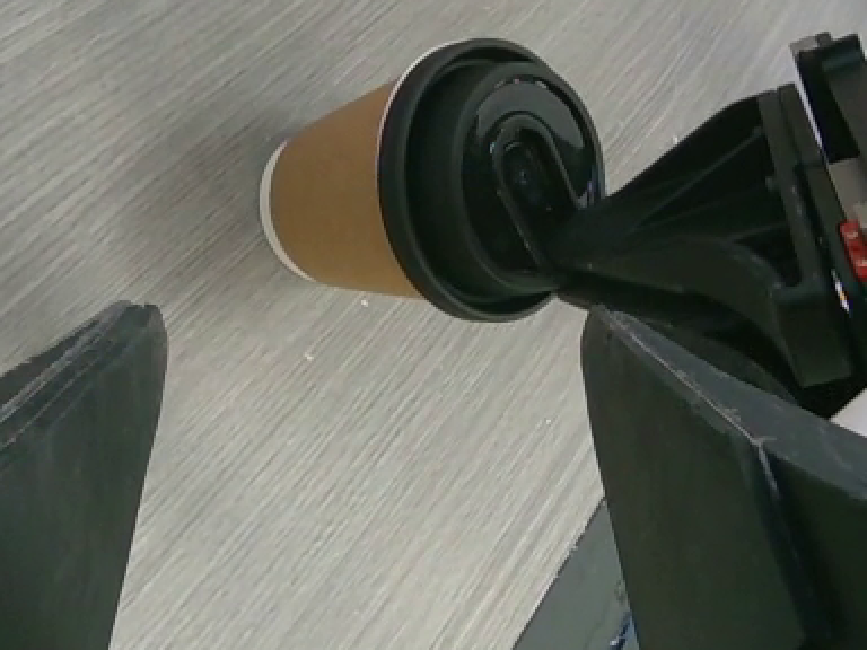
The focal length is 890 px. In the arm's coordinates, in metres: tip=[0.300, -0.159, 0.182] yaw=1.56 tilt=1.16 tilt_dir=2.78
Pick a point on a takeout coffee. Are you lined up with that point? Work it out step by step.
Takeout coffee: at (337, 206)
Spot straight below the gripper: (46, 341)
Gap right in the image ≈ 0.069 m
Gap up in the image ≈ 0.042 m
Image right, in the arm's axes = (cos(yaw), sin(yaw)) = (cos(1.56), sin(1.56)) = (0.011, 1.000)
Image up, in the arm's axes = (-sin(yaw), cos(yaw)) = (-1.000, 0.011)
Move = gap right × image right + gap up × image up = 0.069 × (0.011, 1.000) + 0.042 × (-1.000, 0.011) = (-0.041, 0.069) m
Target = tip + move = (0.300, -0.159) + (-0.041, 0.069) = (0.259, -0.090) m
Length of the move = √((-0.041)² + 0.069²) = 0.080 m
Lined up (within 0.02 m)? 0.080 ≥ 0.02, so no
